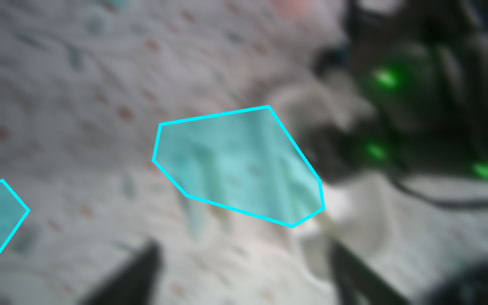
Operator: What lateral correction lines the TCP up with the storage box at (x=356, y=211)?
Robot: 19.6 cm right
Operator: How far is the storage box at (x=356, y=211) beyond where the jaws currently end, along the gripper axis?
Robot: around 15.9 cm
